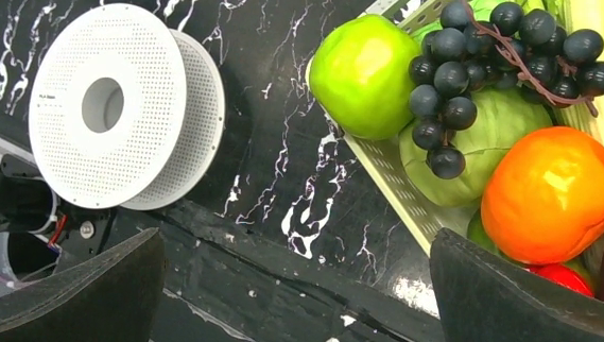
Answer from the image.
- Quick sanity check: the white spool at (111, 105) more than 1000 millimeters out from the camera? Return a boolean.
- false
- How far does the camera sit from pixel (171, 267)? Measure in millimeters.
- 476 millimeters
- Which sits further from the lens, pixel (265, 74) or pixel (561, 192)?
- pixel (265, 74)
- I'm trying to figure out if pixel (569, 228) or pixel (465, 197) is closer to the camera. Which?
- pixel (569, 228)
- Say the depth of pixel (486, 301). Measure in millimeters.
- 104 millimeters
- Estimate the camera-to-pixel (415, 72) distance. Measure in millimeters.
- 261 millimeters
